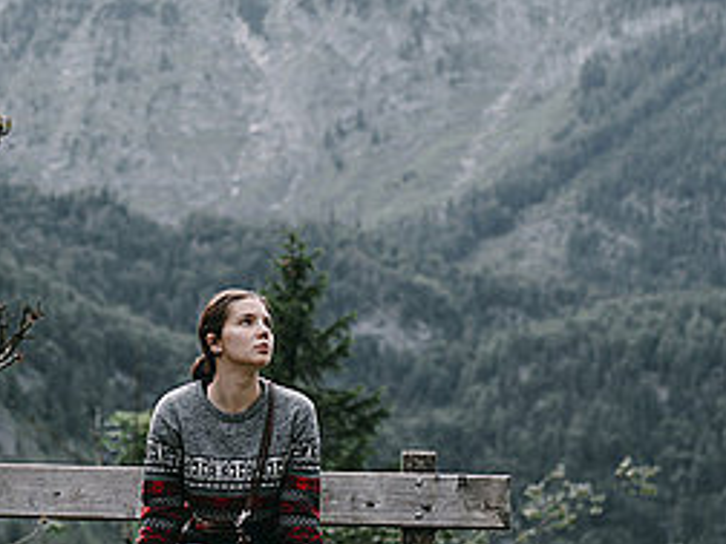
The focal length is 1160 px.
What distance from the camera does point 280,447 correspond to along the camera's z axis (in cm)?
497

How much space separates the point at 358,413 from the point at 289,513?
14.7m

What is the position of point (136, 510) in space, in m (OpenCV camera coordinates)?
(-1.14, 1.20, 5.75)

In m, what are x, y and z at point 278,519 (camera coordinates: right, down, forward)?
(-0.37, 1.07, 5.00)

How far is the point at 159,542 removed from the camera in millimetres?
4889

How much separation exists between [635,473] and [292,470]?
6990 millimetres

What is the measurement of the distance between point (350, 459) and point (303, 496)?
14465 millimetres

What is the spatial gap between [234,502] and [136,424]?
11657mm

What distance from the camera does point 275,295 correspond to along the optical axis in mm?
18615

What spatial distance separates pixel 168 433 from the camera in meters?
4.94

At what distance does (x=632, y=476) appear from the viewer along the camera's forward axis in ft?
37.2

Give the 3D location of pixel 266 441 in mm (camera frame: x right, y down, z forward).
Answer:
(-416, 723, 4924)

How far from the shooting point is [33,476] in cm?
574

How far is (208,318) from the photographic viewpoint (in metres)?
4.99

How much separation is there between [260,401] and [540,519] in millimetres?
6724

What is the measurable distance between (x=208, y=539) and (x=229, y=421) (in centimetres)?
50

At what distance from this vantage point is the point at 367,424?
19521mm

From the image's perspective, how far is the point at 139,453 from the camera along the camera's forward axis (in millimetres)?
17762
